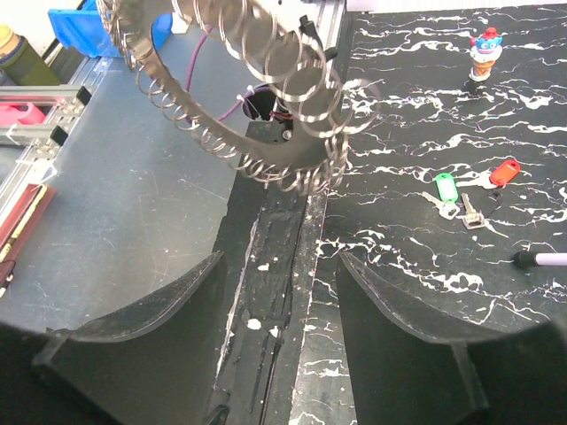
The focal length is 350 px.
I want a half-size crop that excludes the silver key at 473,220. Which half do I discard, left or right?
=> right
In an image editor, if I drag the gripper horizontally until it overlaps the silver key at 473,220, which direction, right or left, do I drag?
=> right
